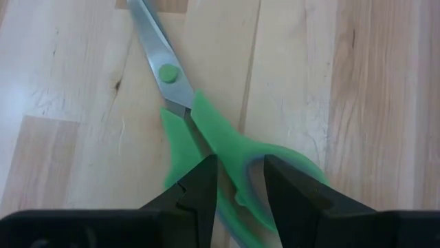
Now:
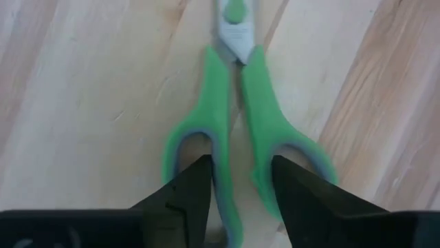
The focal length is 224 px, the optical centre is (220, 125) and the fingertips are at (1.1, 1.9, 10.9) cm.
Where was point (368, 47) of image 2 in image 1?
[339, 94]
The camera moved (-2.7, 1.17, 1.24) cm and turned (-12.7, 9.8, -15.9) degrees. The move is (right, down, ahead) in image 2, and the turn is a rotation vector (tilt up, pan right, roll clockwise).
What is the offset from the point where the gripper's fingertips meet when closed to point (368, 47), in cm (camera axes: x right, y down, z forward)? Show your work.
Same point in image 1: (339, 94)
Lens distortion: small
With the camera's turn undone = (339, 94) rotated by (12.7, -9.8, 15.9) degrees = (308, 74)
Disparity in x = 308 − 368 = -60 px
Pixels from centre = 308 − 220 = 88 px
Depth = (focal length × move right − pixels from centre × move ahead) ÷ disparity = (224 × (-2.7) − 88 × 1.24) ÷ (-60) = (-604.8 − 109.12) ÷ (-60) = -713.92 ÷ (-60) = 11.9 cm
Right of the camera = (x − centre x) × depth ÷ focal length = (368 − 220) × 11.9 ÷ 224 = 7.9 cm
Down from the camera = (y − centre y) × depth ÷ focal length = (47 − 125) × 11.9 ÷ 224 = -4.1 cm
Offset = (right, down, depth) − fingertips = (7.9, -4.1, 11.9) − (1.1, 1.9, 10.9) = (6.8, -6.0, 1.0) cm
Between the fingers? no
